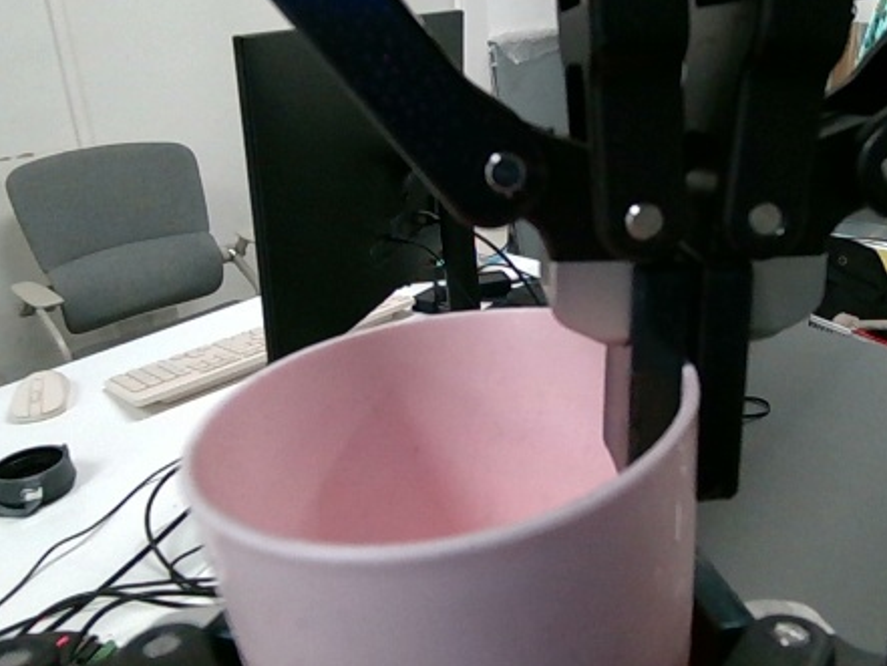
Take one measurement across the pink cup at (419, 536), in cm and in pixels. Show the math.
Actual size ≈ 5.8 cm
Opposite edges: (204, 536), (692, 536)
Size in the image = 692 - 204 = 488 px
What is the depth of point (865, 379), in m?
1.022
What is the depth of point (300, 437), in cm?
12.1
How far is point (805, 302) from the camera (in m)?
0.121
